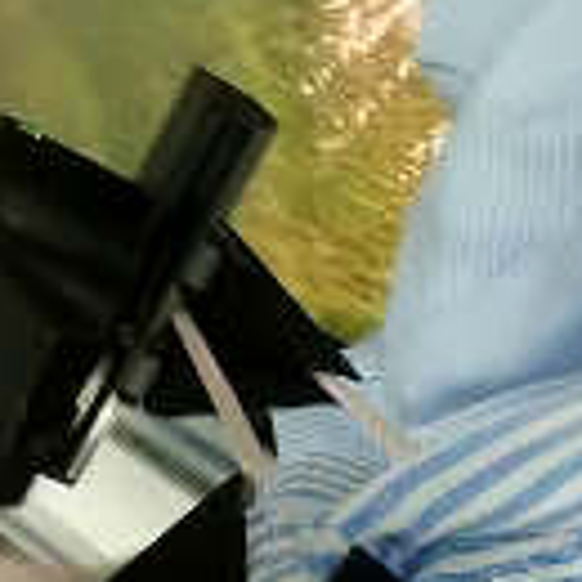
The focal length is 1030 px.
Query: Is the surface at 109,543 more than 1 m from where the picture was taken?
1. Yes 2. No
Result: 2.
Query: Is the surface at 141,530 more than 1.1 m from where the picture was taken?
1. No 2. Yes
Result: 1.
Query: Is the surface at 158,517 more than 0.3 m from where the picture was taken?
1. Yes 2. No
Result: 1.
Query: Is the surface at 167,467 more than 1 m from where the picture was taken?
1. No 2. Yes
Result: 1.
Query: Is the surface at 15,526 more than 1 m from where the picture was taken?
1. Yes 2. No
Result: 2.
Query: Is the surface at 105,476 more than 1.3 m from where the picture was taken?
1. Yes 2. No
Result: 2.
